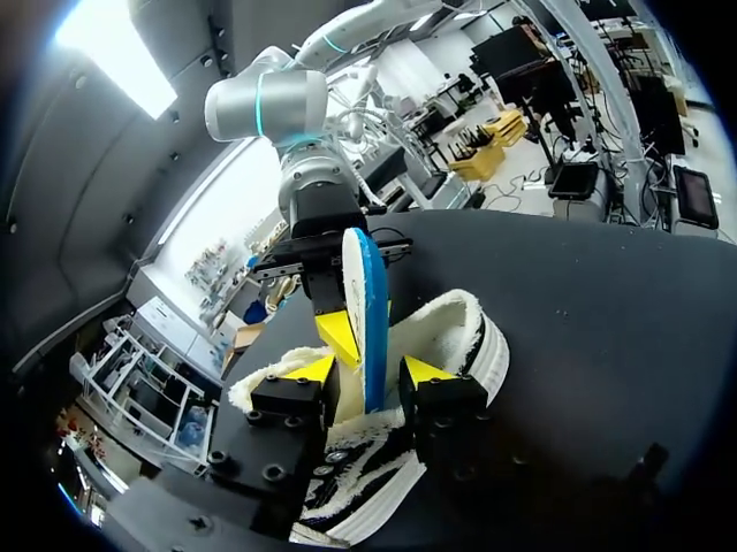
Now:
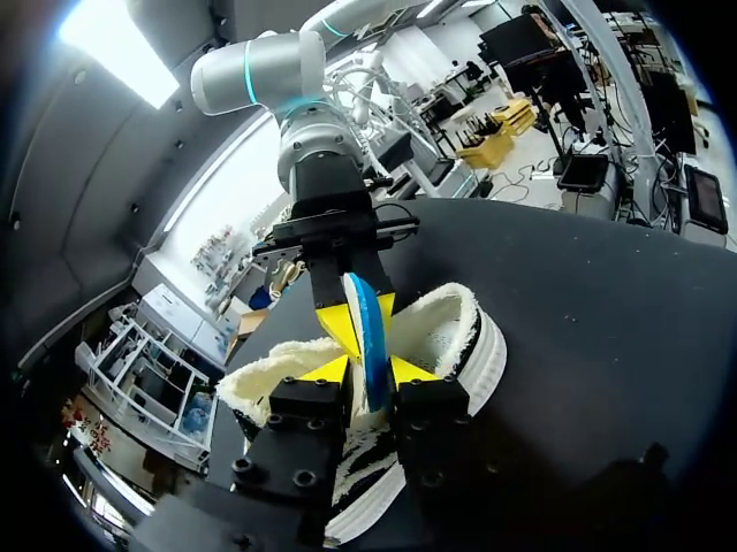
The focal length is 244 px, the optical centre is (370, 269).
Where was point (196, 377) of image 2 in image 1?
[191, 391]
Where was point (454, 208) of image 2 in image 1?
[448, 219]
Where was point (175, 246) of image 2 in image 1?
[169, 259]
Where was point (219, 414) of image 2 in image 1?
[216, 428]
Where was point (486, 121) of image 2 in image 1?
[478, 133]
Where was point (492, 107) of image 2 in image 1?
[483, 119]
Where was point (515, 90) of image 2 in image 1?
[506, 101]
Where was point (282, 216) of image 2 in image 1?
[276, 231]
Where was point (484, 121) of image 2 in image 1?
[475, 133]
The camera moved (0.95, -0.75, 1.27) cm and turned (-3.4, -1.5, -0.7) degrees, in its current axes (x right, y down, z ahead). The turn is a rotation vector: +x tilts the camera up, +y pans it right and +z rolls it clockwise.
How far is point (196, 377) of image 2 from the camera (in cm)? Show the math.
Same point in image 1: (191, 391)
Lens distortion: too large to triangulate
Estimated depth ≈ 253.2 cm
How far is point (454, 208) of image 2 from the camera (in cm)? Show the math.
Same point in image 1: (448, 219)
Lens distortion: small
With the camera's turn undone = (448, 219) rotated by (3.4, 1.5, 0.7) degrees = (457, 204)
Disparity in y = 204 - 208 = -4 px, too small to triangulate
Estimated depth ≈ 31.4 cm
